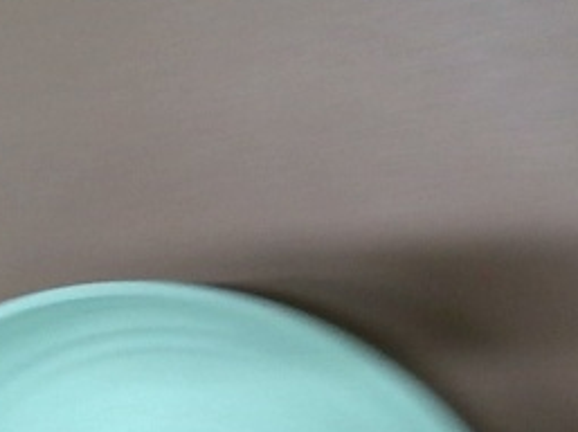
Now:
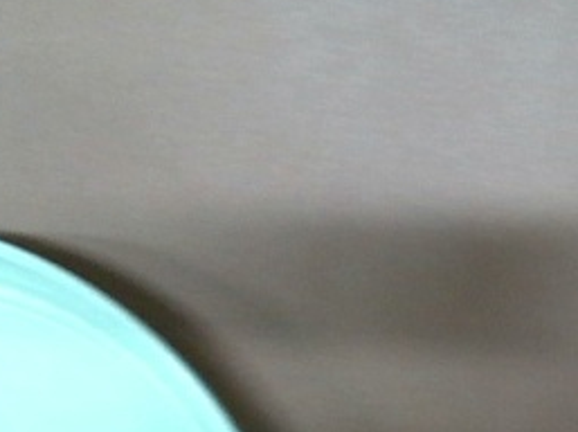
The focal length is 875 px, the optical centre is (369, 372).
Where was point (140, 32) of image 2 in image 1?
[311, 70]
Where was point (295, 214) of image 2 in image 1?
[482, 225]
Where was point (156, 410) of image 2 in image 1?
out of view
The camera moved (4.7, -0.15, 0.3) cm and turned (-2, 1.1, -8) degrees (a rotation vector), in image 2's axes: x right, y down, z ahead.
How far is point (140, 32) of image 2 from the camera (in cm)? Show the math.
Match in image 1: (311, 70)
Lens distortion: small
With the camera's turn undone = (311, 70) rotated by (2, -1.1, 8) degrees = (339, 29)
Shift in x = 339 - 140 = 199 px
Pixels from centre = 339 - 369 = -30 px
Depth = (focal length * move right - pixels from centre * move ahead) / shift = (875 * 4.7 - (-30) * 0.3) / 199 = (4112.5 - (-9)) / 199 = 4121.5 / 199 = 20.7 cm
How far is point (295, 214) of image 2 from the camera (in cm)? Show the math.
Match in image 1: (482, 225)
Lens distortion: small
With the camera's turn undone = (482, 225) rotated by (2, -1.1, 8) degrees = (487, 210)
Shift in x = 487 - 295 = 192 px
Pixels from centre = 487 - 369 = 118 px
Depth = (focal length * move right - pixels from centre * move ahead) / shift = (875 * 4.7 - 118 * 0.3) / 192 = (4112.5 - 35.4) / 192 = 4077.1 / 192 = 21.2 cm
